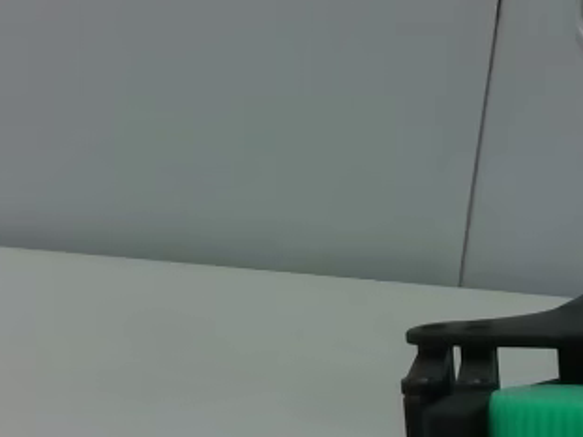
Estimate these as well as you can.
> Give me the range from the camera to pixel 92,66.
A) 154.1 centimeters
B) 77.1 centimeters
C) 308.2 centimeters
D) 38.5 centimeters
B
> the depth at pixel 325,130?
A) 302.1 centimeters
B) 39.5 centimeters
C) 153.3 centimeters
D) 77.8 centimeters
D
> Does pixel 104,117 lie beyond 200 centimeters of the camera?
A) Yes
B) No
B
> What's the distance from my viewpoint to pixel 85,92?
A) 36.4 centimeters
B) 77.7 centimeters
B
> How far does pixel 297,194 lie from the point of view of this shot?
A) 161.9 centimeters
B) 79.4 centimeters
B
